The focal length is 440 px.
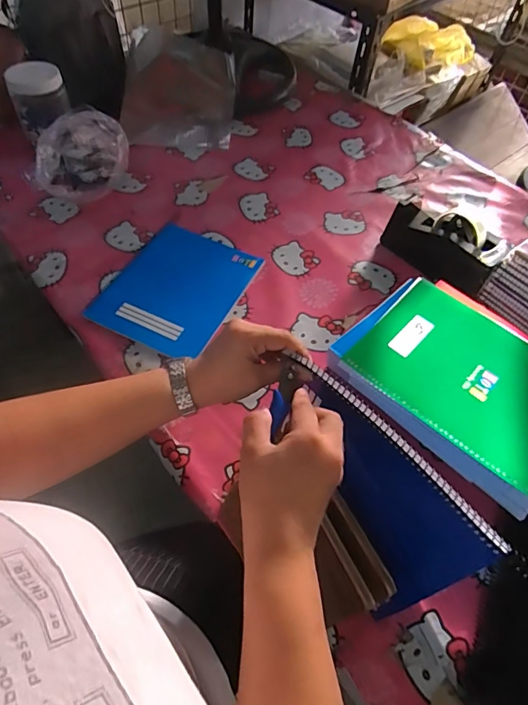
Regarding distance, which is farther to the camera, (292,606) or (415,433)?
(415,433)

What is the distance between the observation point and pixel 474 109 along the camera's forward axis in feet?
5.06

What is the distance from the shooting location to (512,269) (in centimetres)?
67.7

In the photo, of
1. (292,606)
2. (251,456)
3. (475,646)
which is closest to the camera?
(292,606)

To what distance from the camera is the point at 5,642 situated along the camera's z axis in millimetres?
194

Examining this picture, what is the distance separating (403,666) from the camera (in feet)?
1.52

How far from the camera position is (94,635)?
0.737ft

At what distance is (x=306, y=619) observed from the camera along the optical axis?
0.946ft

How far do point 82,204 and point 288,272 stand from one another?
0.42m

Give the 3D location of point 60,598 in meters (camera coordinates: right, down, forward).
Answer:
(-0.105, 0.127, 0.227)

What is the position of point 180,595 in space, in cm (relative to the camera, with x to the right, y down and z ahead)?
(-9.2, 26.6, 48.1)

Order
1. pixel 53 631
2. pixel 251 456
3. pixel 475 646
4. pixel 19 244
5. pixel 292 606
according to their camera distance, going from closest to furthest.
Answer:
pixel 53 631 → pixel 292 606 → pixel 251 456 → pixel 475 646 → pixel 19 244

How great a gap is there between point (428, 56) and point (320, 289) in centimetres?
106.6

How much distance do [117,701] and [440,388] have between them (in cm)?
45.6

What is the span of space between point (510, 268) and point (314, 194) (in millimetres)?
408

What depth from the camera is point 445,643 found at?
47.5 cm

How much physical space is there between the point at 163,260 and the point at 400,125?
687 mm

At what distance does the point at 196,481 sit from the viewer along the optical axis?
0.56 metres

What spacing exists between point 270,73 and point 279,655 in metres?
1.29

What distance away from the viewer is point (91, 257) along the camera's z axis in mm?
767

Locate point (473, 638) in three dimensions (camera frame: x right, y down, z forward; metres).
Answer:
(0.228, 0.310, 0.476)

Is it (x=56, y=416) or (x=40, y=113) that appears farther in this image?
(x=40, y=113)
